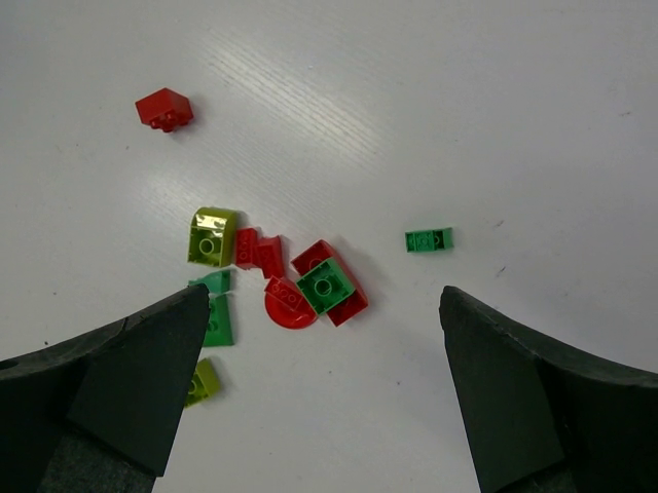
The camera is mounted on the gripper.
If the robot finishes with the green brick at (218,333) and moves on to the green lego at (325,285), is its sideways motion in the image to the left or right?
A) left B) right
B)
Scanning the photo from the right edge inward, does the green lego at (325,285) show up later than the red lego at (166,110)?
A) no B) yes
A)
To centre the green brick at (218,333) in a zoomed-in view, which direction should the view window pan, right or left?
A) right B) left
B)
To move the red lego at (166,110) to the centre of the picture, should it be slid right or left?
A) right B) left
A)
